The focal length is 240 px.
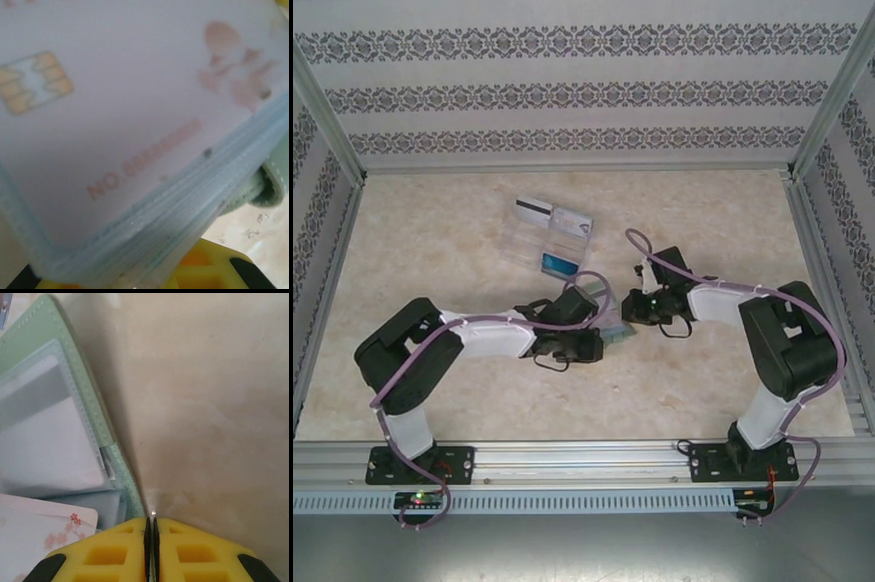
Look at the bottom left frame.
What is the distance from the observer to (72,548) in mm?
67

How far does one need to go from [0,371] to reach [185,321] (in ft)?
0.273

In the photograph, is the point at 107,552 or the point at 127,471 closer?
the point at 107,552

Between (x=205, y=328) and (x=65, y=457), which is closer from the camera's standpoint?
(x=205, y=328)

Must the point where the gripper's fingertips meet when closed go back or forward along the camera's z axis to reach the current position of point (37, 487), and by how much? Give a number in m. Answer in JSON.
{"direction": "forward", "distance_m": 0.019}

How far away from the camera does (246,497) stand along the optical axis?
0.075 meters

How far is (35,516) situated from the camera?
0.322 ft

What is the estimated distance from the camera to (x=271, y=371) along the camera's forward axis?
68 millimetres

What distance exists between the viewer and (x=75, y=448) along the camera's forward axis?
0.096 m

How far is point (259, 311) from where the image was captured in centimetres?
6.8

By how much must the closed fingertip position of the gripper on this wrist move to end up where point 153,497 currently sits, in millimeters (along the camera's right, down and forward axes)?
(0, -12, 1)

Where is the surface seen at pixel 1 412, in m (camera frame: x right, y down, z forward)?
(-0.068, -0.012, 0.114)

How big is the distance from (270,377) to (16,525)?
0.366 feet

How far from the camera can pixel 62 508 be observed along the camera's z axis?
0.094 meters

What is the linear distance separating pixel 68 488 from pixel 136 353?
63mm

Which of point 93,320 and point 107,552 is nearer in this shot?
point 107,552

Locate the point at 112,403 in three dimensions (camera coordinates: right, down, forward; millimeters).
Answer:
(-13, -14, 100)

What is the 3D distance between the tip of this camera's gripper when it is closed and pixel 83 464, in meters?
0.038

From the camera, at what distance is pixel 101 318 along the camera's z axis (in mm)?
99

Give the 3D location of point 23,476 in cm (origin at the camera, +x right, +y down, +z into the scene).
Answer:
(-5.9, 1.9, 11.7)

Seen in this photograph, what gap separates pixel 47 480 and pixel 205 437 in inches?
2.88

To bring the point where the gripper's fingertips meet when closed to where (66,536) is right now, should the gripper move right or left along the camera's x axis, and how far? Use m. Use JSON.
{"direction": "left", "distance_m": 0.033}

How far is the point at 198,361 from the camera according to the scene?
0.079m

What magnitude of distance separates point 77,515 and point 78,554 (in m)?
0.027

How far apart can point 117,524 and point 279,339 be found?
8.2 cm
